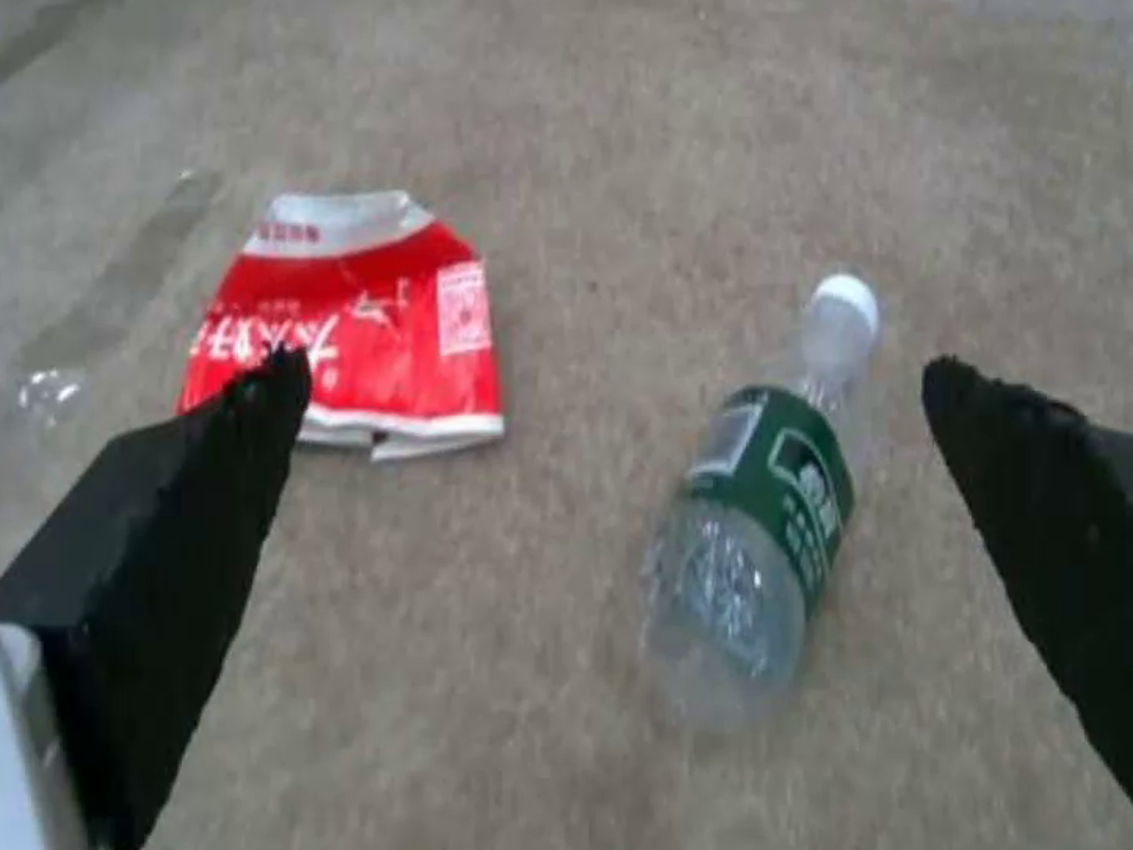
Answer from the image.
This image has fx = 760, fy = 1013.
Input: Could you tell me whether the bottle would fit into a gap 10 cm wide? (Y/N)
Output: Y
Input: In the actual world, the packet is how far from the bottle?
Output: about 21.3 cm
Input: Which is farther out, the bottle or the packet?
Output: the packet
